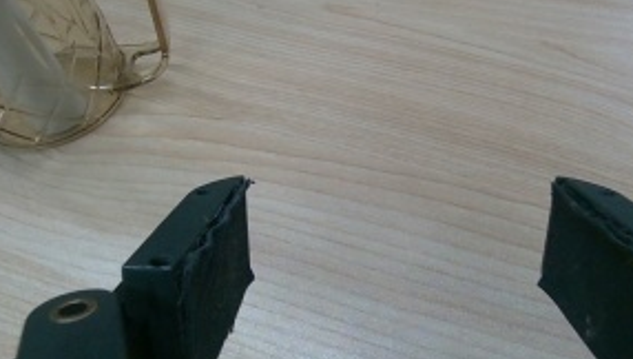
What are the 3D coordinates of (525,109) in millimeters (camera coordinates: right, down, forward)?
(93, -31, 205)

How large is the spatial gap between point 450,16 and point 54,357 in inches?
9.48

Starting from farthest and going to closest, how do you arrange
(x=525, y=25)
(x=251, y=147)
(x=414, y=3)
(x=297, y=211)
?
(x=414, y=3) → (x=525, y=25) → (x=251, y=147) → (x=297, y=211)

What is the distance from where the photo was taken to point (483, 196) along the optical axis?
18.3cm

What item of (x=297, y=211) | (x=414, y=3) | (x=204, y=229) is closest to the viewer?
(x=204, y=229)

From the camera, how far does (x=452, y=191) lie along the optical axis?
18.6 centimetres

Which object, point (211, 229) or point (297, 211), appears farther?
point (297, 211)

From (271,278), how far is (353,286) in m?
0.03

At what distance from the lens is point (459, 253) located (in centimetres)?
17.0

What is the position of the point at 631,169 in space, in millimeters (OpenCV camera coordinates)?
(126, -4, 181)

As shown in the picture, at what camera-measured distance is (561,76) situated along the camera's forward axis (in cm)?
21.5

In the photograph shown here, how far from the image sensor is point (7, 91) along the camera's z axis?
0.20 metres

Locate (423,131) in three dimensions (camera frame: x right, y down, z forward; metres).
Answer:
(0.047, -0.021, 0.205)

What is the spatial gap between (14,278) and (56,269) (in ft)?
0.05

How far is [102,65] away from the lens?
0.22 metres

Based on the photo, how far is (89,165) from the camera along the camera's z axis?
0.22 m

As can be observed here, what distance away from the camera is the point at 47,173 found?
0.709 ft

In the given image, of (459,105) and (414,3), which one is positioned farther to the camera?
(414,3)

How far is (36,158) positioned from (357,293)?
6.15 inches

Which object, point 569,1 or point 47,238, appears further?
point 569,1

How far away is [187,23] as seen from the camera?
0.27 meters

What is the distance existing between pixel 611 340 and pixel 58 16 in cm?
20.9

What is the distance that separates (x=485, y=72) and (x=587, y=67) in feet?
0.16
